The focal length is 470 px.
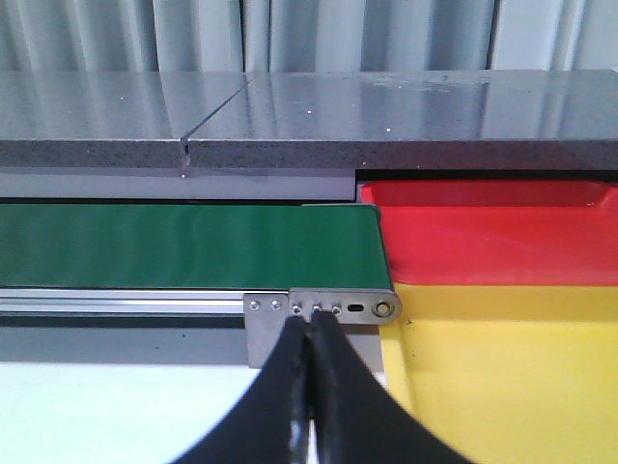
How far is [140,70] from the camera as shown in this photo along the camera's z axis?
49.27 inches

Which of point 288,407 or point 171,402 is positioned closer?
point 288,407

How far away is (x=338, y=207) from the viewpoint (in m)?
0.474

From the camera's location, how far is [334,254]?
0.390 m

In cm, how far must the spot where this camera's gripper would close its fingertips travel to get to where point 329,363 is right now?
3.0

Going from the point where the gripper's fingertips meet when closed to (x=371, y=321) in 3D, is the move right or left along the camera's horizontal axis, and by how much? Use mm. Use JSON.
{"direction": "right", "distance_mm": 44}

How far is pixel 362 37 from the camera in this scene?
1.216 m

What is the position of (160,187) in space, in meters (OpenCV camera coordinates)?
(-0.200, -0.046, 0.657)

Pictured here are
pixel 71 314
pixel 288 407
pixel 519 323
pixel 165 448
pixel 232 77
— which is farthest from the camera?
pixel 232 77

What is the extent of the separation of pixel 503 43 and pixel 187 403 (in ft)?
3.720

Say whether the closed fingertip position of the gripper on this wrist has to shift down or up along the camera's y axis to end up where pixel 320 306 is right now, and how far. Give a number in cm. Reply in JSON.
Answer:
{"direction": "down", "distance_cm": 3.0}

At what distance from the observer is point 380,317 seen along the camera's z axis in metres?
0.343

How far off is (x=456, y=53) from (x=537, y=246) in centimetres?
83.5

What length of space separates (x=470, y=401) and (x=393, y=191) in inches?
13.30

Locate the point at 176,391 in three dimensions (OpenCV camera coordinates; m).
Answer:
(-0.095, 0.125, 0.350)

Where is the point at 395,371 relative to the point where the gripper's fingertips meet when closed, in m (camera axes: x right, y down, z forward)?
(0.058, 0.071, 0.211)

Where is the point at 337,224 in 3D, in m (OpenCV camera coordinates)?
(0.029, 0.004, 0.440)

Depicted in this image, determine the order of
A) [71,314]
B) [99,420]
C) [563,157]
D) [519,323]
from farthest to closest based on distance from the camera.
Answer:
[563,157] > [519,323] > [71,314] > [99,420]

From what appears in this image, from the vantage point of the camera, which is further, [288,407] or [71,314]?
[71,314]

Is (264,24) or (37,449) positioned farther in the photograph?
(264,24)

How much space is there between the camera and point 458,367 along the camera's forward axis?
361 mm

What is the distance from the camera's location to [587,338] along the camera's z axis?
38.9cm

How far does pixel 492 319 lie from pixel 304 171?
310 millimetres

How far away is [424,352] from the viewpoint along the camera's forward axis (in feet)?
1.240

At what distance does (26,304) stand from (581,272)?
1.629 ft

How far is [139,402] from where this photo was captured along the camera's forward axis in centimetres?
34.2

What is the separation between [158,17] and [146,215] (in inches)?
35.38
